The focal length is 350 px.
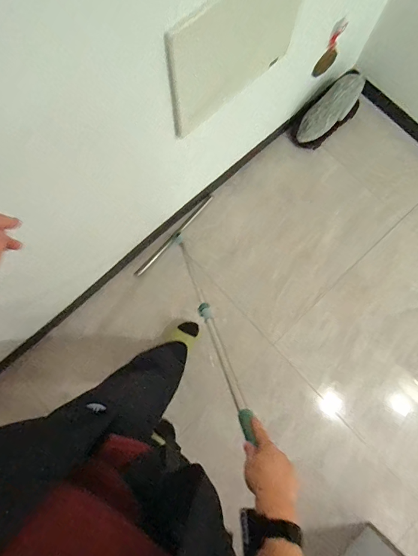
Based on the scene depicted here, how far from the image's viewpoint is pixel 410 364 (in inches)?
51.99

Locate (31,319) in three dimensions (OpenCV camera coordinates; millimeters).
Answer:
(-608, 143, 1189)

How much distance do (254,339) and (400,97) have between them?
1233 millimetres

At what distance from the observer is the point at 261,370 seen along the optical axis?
1.348 meters

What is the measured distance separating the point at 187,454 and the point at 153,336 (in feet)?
1.476

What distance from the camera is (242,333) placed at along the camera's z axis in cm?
139.5

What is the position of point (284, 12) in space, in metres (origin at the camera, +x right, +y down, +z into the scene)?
(0.190, -0.668, 0.870)

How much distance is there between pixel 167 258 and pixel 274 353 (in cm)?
57.5

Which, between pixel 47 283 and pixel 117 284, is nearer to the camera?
pixel 47 283

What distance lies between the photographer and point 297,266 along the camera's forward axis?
1.411 m

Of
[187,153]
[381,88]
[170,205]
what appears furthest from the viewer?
[381,88]

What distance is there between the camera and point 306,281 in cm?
140.1

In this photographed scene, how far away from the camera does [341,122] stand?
1555 millimetres

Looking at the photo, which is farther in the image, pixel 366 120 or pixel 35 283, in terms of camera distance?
pixel 366 120

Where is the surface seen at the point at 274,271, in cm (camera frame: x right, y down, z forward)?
(26.8, -2.6, 141.7)

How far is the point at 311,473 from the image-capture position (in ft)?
4.213

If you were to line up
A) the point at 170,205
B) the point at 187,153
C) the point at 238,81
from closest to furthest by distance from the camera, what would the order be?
the point at 238,81, the point at 187,153, the point at 170,205

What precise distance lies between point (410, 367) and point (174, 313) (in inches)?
36.74

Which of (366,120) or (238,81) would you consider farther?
(366,120)

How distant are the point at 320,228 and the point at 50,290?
106.1 centimetres

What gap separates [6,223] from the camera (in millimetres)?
378

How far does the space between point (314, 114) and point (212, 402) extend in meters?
1.208

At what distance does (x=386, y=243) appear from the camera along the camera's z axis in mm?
1435
